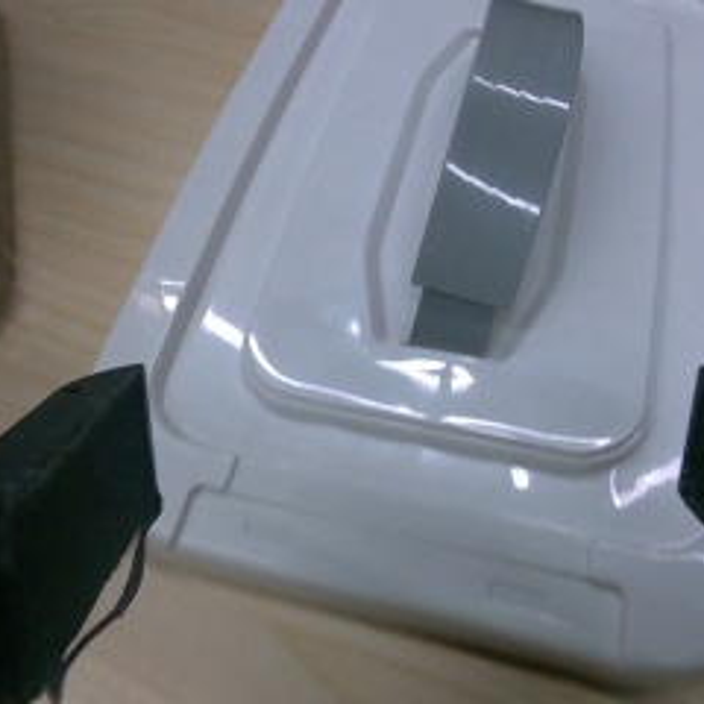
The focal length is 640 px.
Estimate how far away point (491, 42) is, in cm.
15.8
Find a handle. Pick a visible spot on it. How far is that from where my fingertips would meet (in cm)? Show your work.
Where the fingertips would meet: pixel (413, 389), depth ≈ 11.2 cm
Handle: pixel (497, 162), depth ≈ 14.8 cm
Forward = object depth - fingertip depth = 14.8 - 11.2 = 3.6 cm
Right of the fingertips ≈ 2.2 cm
Down from the fingertips ≈ -5.0 cm
Straight-line distance = √(forward² + right² + down²) = √(3.6² + 2.2² + (-5.0)²) = 6.5 cm
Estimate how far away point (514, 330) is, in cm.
16.8
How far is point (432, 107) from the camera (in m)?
0.213
